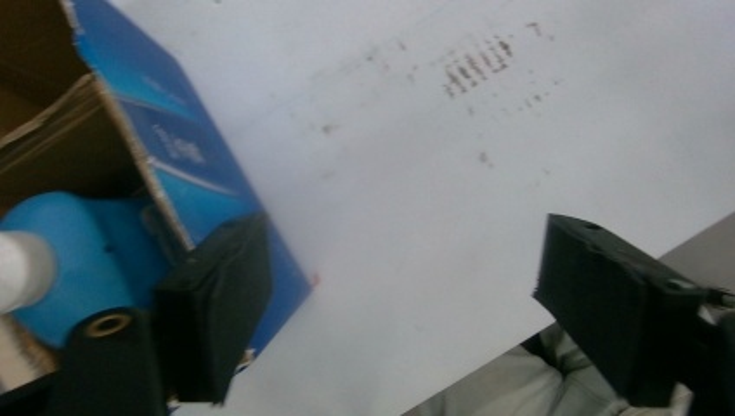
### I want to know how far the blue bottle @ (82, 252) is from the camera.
17.3 centimetres

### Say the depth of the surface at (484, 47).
34.4 centimetres

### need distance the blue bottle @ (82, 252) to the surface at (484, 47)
33.9 centimetres

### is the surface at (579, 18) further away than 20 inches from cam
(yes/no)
no

